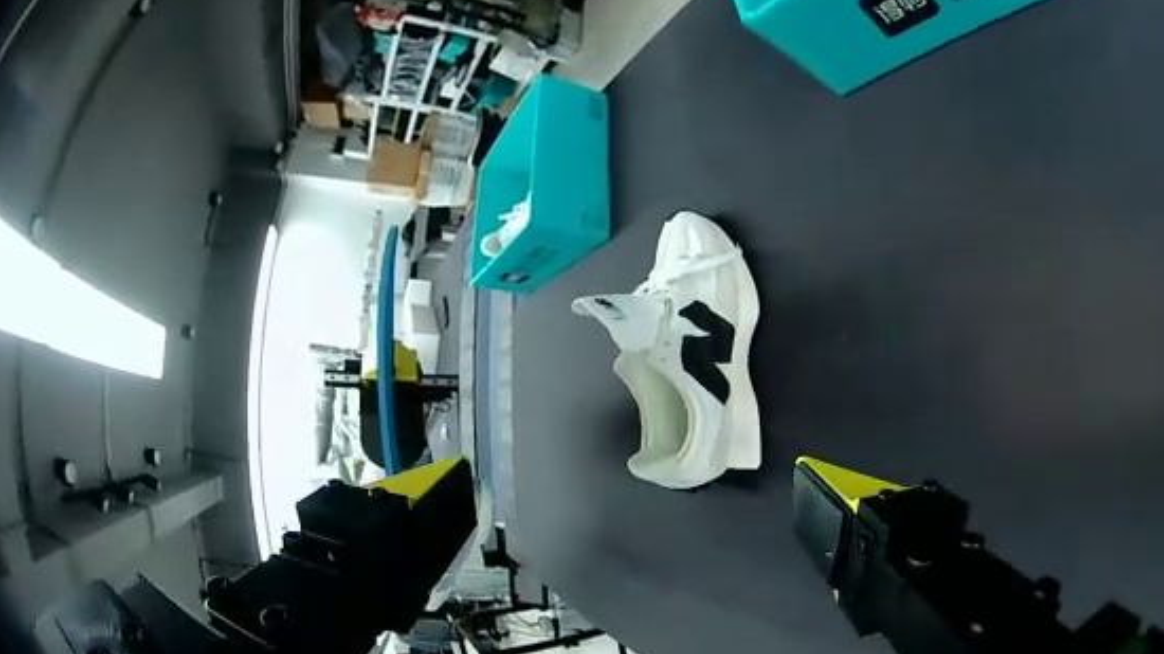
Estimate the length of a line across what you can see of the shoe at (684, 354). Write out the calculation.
Real size ≈ 20.8 cm
Edges: (654, 269), (725, 471)
Apparent size = √((725 - 654)² + (471 - 269)²) = 214 px
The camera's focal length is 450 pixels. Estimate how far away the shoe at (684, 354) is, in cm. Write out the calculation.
Depth = focal length × real size / apparent size = 450 × 20.8 / 214 = 43.7 cm
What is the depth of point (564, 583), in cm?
73.9
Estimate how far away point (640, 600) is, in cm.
53.9
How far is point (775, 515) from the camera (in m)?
0.383
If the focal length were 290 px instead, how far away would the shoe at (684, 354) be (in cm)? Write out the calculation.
Depth = focal length × real size / apparent size = 290 × 20.8 / 214 = 28.2 cm
